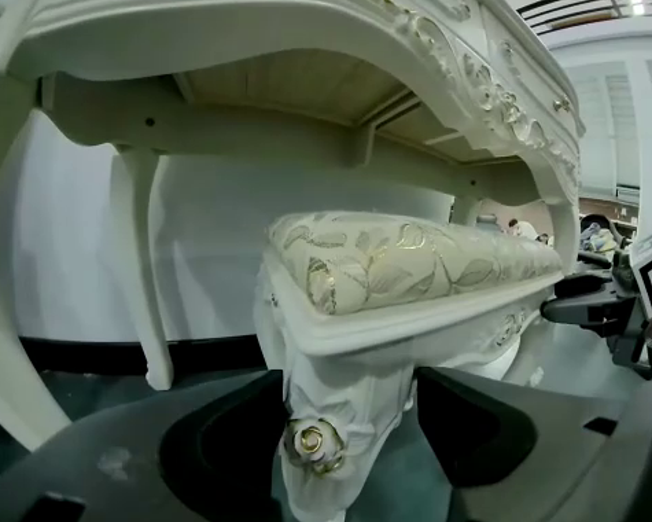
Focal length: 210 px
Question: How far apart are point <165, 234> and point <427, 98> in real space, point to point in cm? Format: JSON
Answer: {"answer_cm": 53.2}

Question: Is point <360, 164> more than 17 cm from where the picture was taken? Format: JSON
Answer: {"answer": true}

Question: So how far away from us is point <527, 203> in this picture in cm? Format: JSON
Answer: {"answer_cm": 40.9}

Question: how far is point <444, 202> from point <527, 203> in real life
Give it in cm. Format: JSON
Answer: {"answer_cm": 28.1}

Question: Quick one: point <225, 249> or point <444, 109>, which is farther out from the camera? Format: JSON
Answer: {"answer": "point <225, 249>"}

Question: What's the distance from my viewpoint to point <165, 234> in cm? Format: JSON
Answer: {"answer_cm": 41.9}

